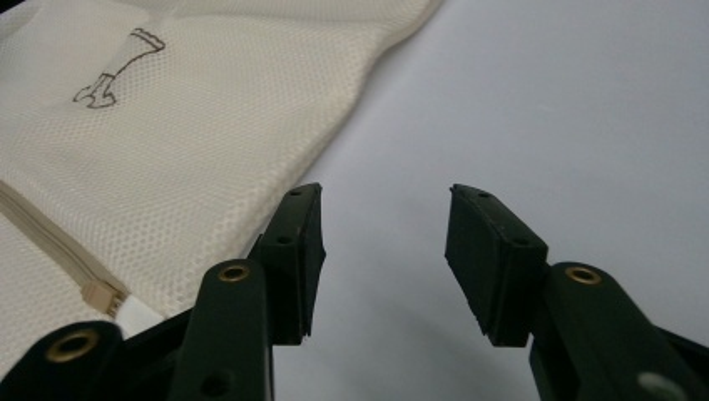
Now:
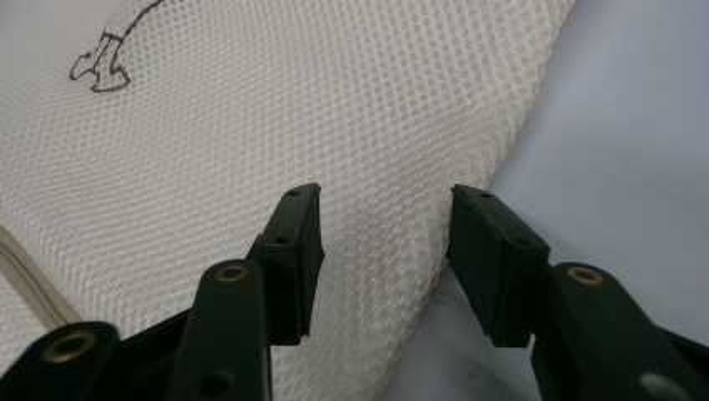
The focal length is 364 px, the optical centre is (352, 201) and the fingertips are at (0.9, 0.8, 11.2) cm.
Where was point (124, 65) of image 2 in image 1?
[113, 92]
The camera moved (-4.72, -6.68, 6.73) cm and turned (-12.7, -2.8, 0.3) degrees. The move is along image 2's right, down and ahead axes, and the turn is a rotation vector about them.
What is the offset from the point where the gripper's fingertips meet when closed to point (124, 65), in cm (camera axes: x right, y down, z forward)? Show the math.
Match in image 1: (113, 92)
Lens distortion: small
Without the rotation = (113, 92) rotated by (12.7, 2.8, -0.3) degrees = (116, 3)
Parallax in y = 3 - 65 = -62 px
Pixels from centre = 3 - 201 = -198 px
Depth = (focal length × move down - pixels from centre × move ahead) / parallax = (364 × (-6.68) - (-198) × 6.73) / (-62) = (-2431.52 - (-1332.54)) / (-62) = -1098.98 / (-62) = 17.7 cm
Right of the camera = (x - centre x) × depth / focal length = (124 - 352) × 17.7 / 364 = -11.1 cm
Down from the camera = (y - centre y) × depth / focal length = (65 - 201) × 17.7 / 364 = -6.6 cm
Offset = (right, down, depth) - fingertips = (-11.1, -6.6, 17.7) - (0.9, 0.8, 11.2) = (-12.0, -7.4, 6.5) cm
Would the fingertips close on that exact spot? no
